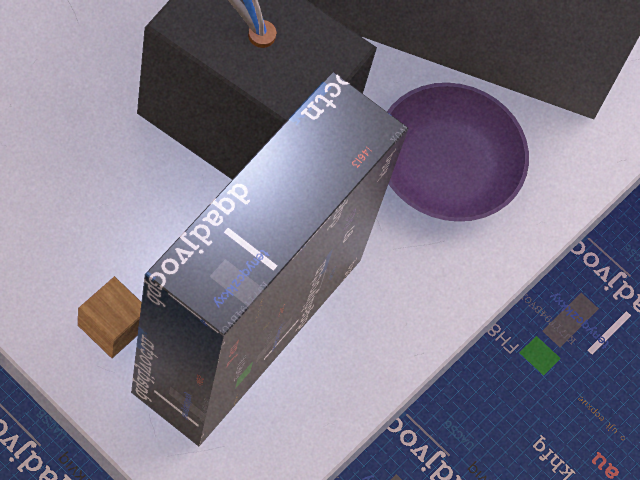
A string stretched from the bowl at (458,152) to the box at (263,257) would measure 0.30 metres.
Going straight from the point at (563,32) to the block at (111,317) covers 0.36 metres.
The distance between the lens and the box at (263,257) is 1.11 metres.
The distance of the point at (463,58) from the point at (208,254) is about 0.36 metres.
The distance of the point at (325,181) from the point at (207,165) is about 0.23 metres.
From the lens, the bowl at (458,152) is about 1.38 metres away.
